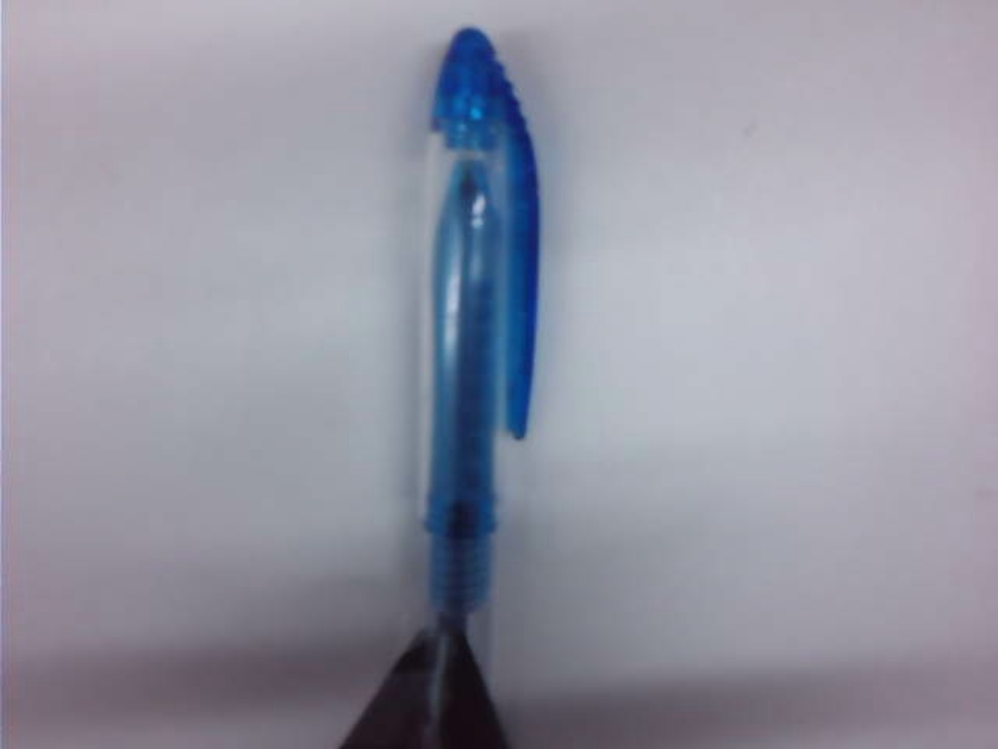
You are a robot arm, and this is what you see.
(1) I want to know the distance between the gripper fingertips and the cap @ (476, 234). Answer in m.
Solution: 0.057
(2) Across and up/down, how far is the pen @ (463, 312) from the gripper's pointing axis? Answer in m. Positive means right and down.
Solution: (0.002, -0.035)
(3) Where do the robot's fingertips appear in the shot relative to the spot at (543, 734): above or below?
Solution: above
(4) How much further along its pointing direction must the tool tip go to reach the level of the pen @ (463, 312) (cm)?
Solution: 3.1
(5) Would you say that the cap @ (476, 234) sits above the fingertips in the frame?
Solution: yes
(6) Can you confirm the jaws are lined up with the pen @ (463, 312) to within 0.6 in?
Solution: no
